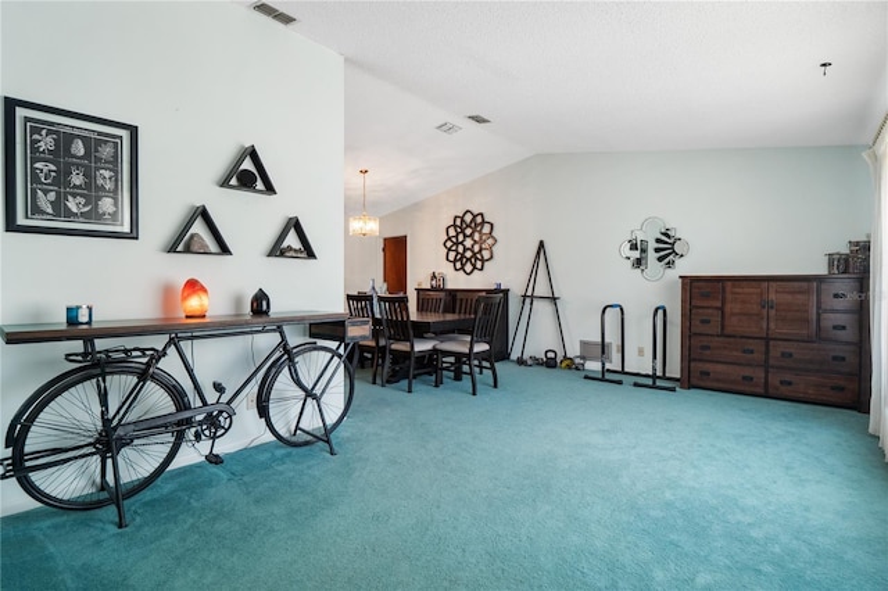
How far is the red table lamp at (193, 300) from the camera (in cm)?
254.3
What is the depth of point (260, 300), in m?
2.824
